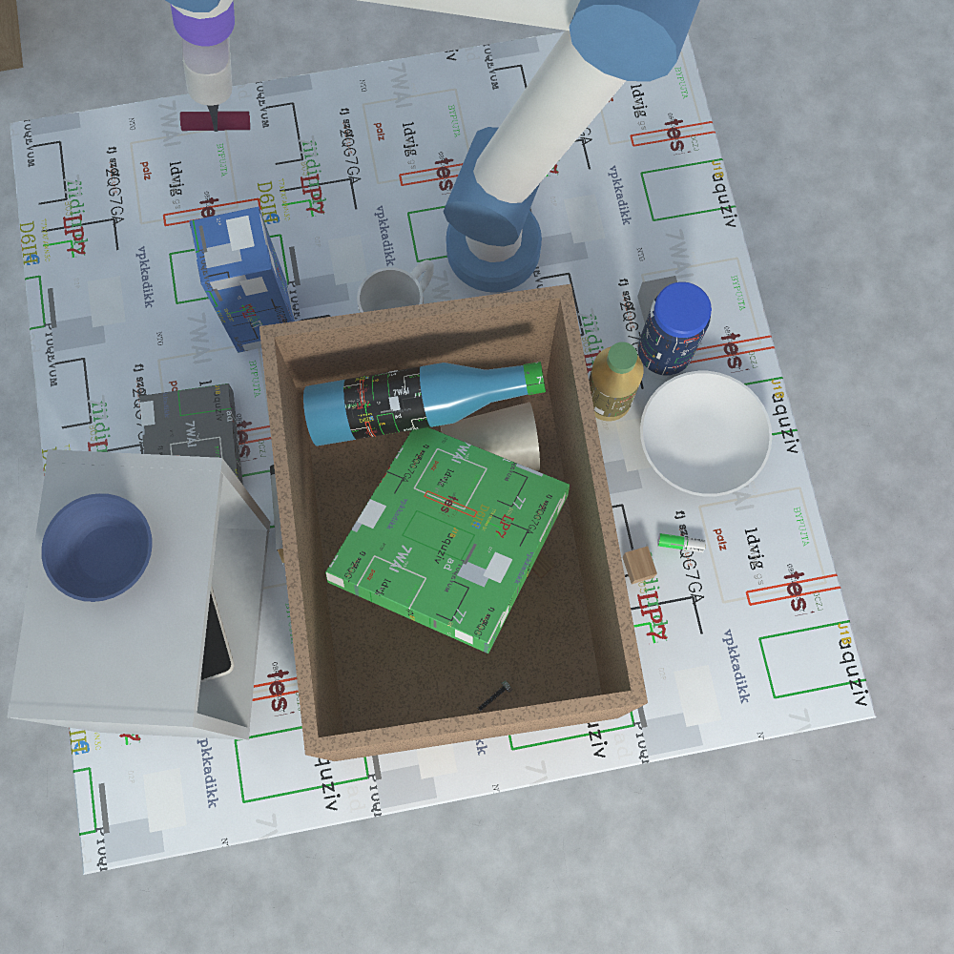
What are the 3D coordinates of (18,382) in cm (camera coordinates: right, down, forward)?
(-81.0, -16.8, 206.1)

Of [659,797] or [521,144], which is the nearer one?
[521,144]

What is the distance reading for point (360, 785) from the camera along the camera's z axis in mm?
1209

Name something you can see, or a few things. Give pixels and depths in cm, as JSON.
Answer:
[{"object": "bolt", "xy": [499, 692], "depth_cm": 122.3}, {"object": "box", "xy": [449, 536], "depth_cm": 109.6}]

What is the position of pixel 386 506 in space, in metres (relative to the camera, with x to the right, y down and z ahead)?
(-0.086, 0.028, 1.112)

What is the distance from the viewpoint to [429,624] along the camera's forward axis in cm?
106.4

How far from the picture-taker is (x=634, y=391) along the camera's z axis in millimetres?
1240

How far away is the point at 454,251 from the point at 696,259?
0.285 meters

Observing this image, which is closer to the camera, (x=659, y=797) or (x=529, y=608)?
(x=529, y=608)

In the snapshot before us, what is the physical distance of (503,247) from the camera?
1.293 meters

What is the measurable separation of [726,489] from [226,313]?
1.860ft

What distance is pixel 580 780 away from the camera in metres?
1.886

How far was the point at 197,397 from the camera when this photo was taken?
1290 millimetres

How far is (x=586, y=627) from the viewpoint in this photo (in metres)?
1.250

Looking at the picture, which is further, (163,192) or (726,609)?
(163,192)

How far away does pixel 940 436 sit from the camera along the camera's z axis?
2040mm

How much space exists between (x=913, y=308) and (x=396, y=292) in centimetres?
117.6

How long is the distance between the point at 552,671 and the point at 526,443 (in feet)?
0.799
